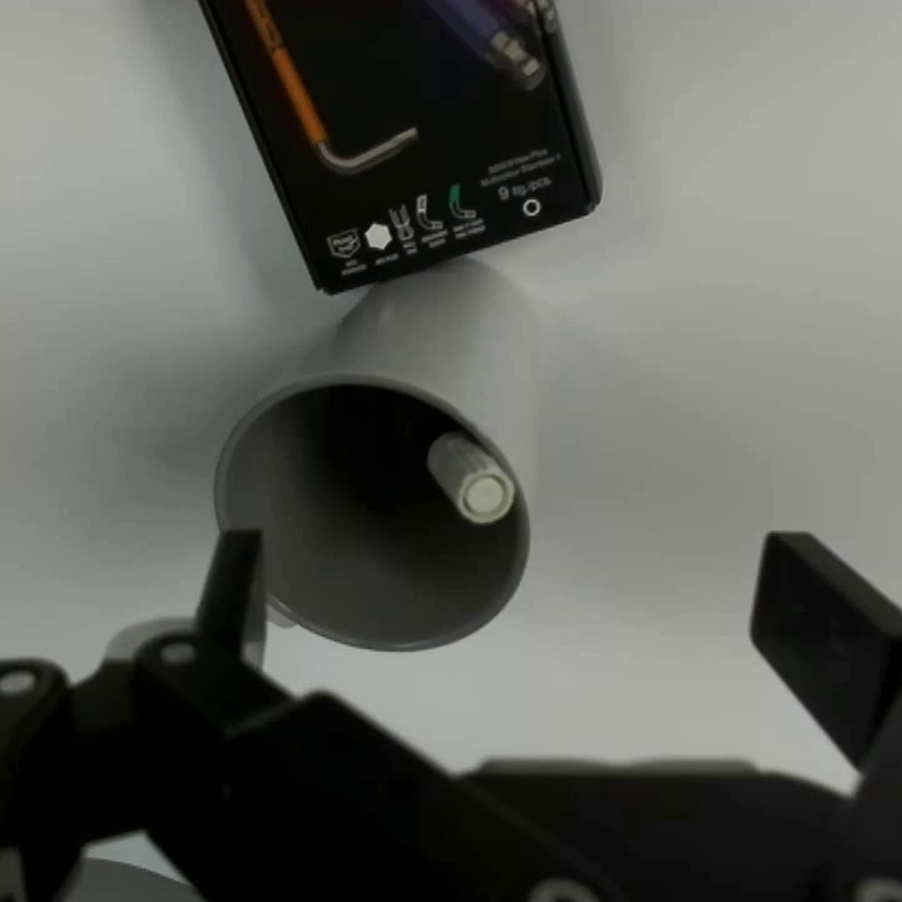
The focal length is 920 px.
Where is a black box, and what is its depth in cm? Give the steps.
Position in the image: (409, 95)
Edges: (261, 148), (570, 65)
Span in pixels = √((570 − 261)² + (148 − 65)²) = 320 px
True span ≈ 9.7 cm
Depth = focal length × true span ÷ span in pixels = 920 × 9.7 ÷ 320 = 27.9 cm
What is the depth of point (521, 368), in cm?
27.4
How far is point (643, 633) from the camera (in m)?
0.385
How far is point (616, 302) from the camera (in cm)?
32.3
